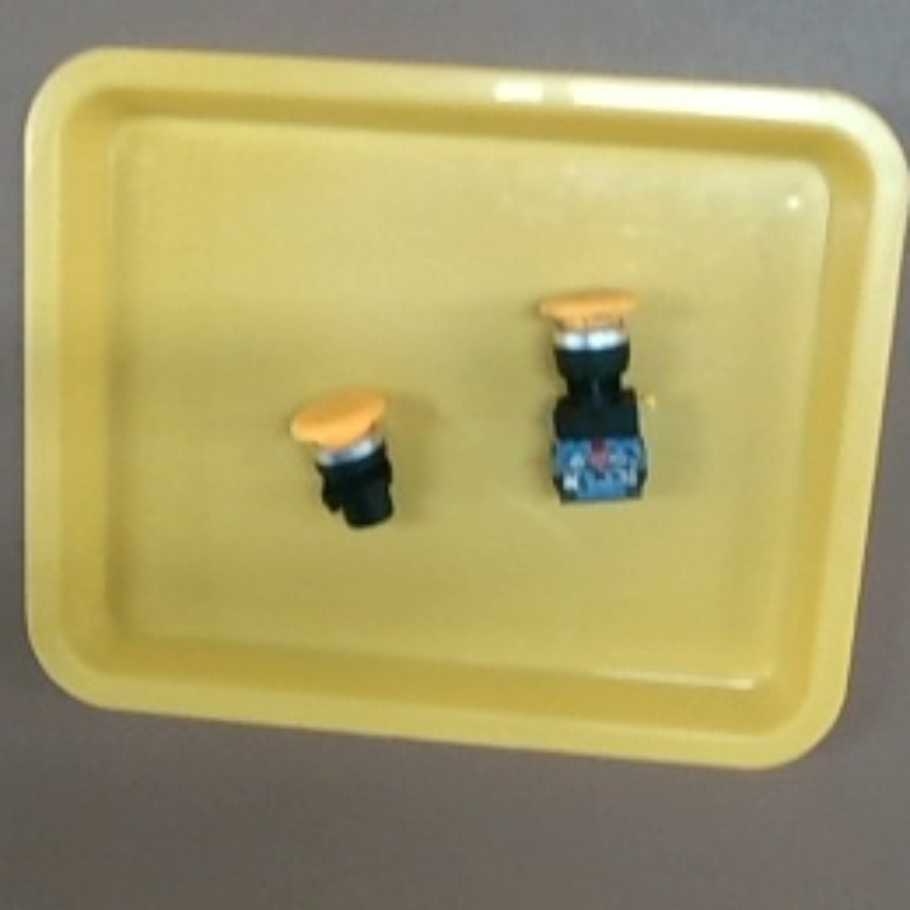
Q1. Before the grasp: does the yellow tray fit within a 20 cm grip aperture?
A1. no

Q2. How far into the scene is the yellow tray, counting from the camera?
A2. 54.3 cm

